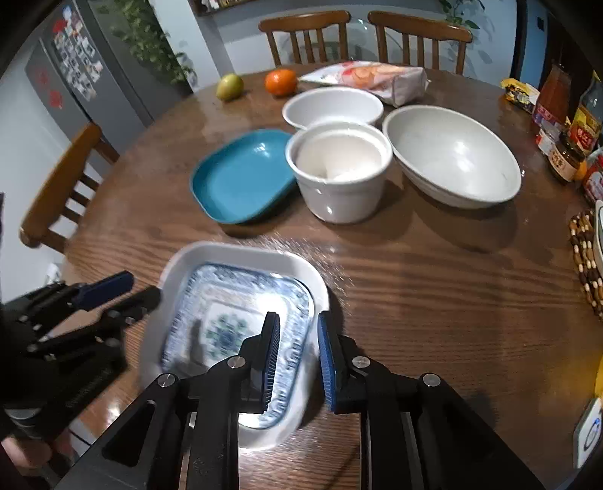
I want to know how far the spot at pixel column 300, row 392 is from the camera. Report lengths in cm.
Around 13.3 cm.
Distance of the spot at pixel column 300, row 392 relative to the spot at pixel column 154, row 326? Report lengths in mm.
Around 137 mm.
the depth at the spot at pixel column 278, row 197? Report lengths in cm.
Around 21.3 cm.
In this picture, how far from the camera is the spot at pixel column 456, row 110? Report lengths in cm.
Around 28.5 cm.
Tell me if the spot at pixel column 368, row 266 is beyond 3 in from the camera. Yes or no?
Yes.
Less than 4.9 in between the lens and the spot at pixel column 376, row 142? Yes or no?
No.
